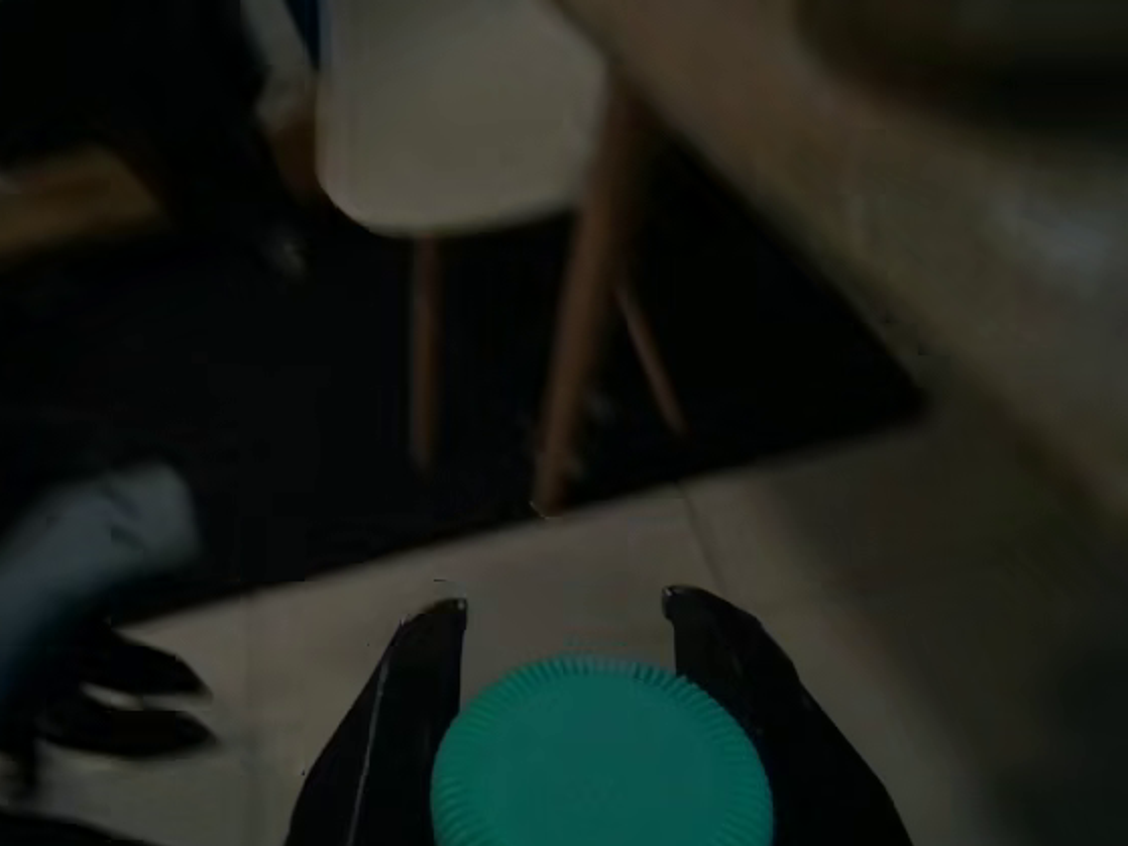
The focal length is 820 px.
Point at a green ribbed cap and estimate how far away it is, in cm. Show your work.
Position in the image: (604, 798)
Edge pixels: (432, 812), (771, 812)
Size in pixels = 771 - 432 = 339 px
Actual size ≈ 2.7 cm
Depth = focal length · actual size / size in pixels = 820 · 2.7 / 339 = 6.5 cm
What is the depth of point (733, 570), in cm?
94.4
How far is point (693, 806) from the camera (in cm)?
6.4
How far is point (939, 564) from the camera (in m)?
0.910
